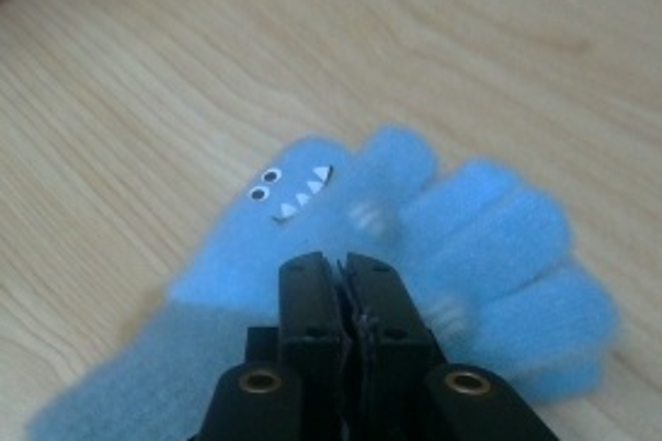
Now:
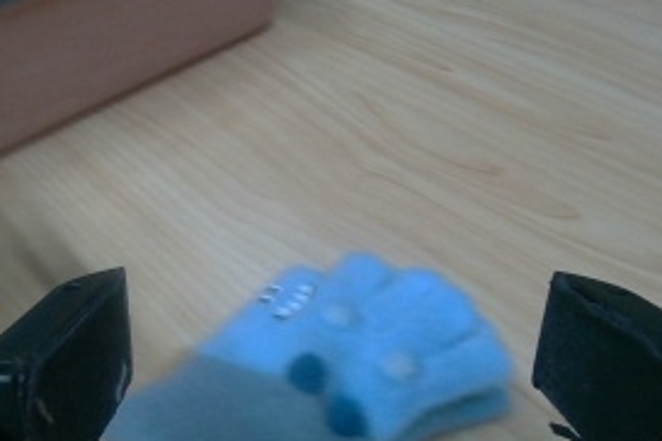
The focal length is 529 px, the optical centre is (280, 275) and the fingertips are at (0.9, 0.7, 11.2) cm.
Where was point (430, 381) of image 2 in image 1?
[490, 345]
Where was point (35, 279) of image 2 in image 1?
out of view
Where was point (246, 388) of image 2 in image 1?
[234, 348]
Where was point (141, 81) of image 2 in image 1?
out of view
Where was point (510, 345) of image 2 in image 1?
[607, 292]
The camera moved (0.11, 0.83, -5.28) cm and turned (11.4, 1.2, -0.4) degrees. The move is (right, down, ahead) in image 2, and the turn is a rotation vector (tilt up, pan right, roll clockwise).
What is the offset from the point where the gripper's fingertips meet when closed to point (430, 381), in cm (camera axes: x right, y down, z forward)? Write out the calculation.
Same point in image 1: (490, 345)
Lens distortion: small
Corrected for the turn = (490, 345) rotated by (-11.4, -1.2, 0.4) degrees = (486, 457)
Shift in y = 457 - 381 = 76 px
Pixels from centre = 457 - 275 = 182 px
Depth = (focal length * move down - pixels from centre * move ahead) / shift = (529 * 0.83 - 182 * (-5.28)) / 76 = (439.07 - (-960.96)) / 76 = 1400.03 / 76 = 18.4 cm
Right of the camera = (x - centre x) * depth / focal length = (430 - 280) * 18.4 / 529 = 5.2 cm
Down from the camera = (y - centre y) * depth / focal length = (381 - 275) * 18.4 / 529 = 3.7 cm
Offset = (right, down, depth) - fingertips = (5.2, 3.7, 18.4) - (0.9, 0.7, 11.2) = (4.3, 3.0, 7.2) cm
If I closed now, would that point be between the fingertips? no
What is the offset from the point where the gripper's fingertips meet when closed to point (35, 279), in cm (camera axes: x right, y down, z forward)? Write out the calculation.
Same point in image 1: out of view, so can't triangulate
Estimated depth ≈ 23.5 cm
Right of the camera = (x - centre x) * depth / focal length = (35 - 280) * 23.5 / 529 = -10.9 cm
Down from the camera = (y - centre y) * depth / focal length = (279 - 275) * 23.5 / 529 = 0.2 cm
Offset = (right, down, depth) - fingertips = (-10.9, 0.2, 23.5) - (0.9, 0.7, 11.2) = (-11.8, -0.5, 12.3) cm
If I closed now, would that point be between the fingertips? no
